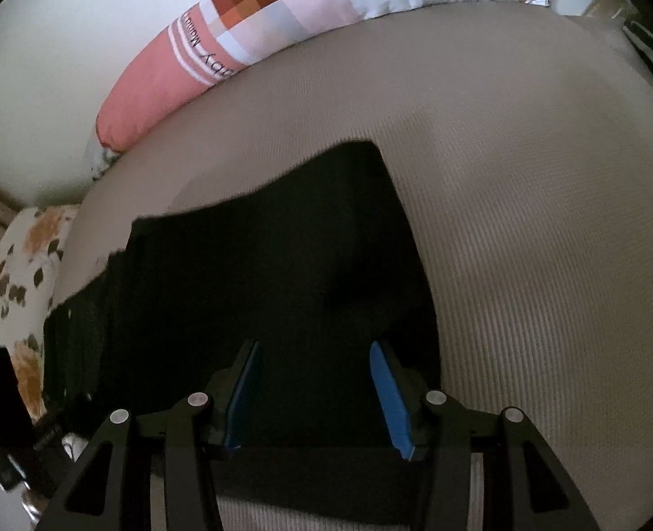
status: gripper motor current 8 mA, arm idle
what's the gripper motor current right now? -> 8 mA
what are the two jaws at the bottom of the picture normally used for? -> gripping and picking things up
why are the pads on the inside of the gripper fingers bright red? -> they're not red, the pads are blue.
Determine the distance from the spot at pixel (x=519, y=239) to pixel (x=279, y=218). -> The distance is about 14.5 centimetres.
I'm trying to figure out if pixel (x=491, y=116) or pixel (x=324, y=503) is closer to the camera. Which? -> That would be pixel (x=324, y=503).
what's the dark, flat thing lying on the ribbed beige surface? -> it's a piece of black fabric.
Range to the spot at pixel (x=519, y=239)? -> The depth is 12.0 centimetres.
